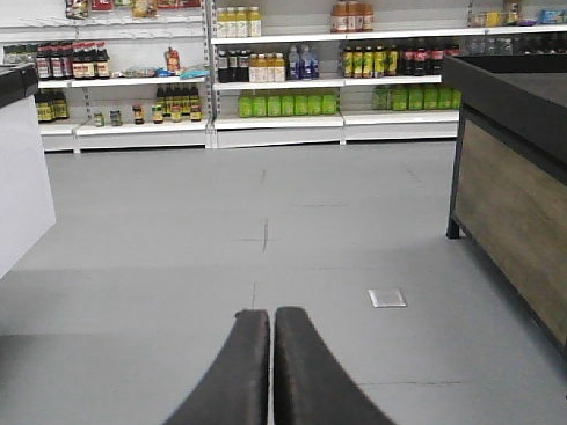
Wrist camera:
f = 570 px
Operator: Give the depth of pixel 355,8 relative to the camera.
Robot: 388 cm
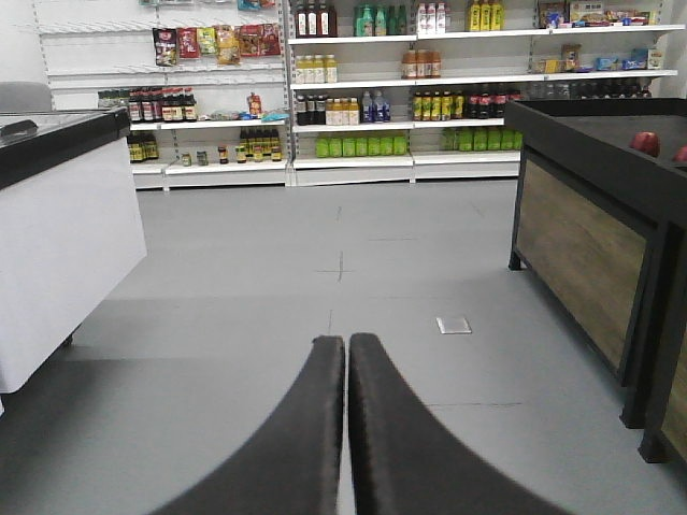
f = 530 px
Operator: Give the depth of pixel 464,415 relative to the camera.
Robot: 157 cm
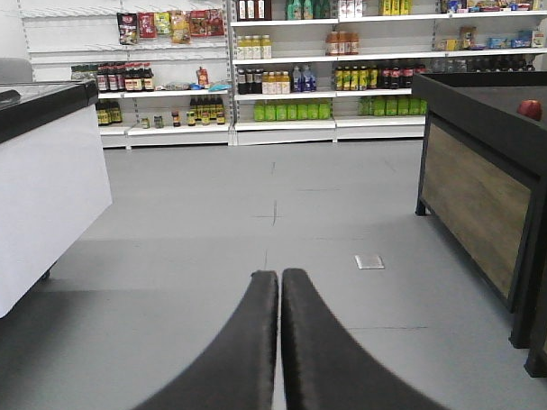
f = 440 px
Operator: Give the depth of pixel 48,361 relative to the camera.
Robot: 153 cm
